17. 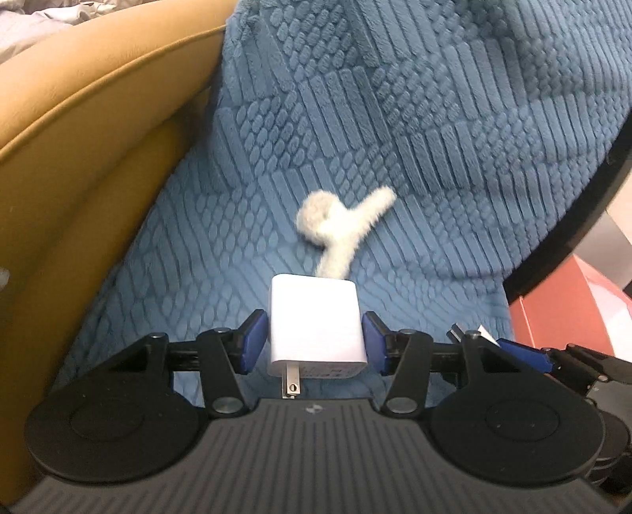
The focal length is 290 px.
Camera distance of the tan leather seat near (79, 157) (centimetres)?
Depth: 8.9 cm.
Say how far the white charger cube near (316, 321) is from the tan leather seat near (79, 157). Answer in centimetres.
approx 13.0 cm
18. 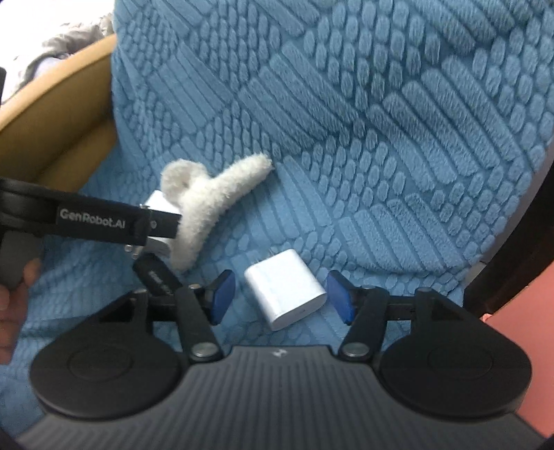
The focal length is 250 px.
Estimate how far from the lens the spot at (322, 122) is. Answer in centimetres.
Maybe 16.0 cm.
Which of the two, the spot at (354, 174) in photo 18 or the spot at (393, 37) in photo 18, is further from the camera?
The spot at (354, 174) in photo 18, by depth.
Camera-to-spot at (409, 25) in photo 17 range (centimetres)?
15.1 cm, roughly.
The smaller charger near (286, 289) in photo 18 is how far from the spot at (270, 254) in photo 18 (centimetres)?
Looks like 4.9 cm.
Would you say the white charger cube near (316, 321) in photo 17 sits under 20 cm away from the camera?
yes
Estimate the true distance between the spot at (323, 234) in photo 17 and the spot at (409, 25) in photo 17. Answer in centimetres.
The distance is about 16.5 cm.
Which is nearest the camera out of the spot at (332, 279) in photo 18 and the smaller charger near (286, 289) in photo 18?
The spot at (332, 279) in photo 18 is closer.
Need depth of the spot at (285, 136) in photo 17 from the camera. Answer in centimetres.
20.4 cm, roughly.
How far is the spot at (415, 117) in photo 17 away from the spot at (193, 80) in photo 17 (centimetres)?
About 15.8 cm.
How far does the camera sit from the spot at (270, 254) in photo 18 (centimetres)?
20.7 cm or so.
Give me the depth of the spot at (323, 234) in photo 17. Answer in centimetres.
Approximately 22.0 cm.
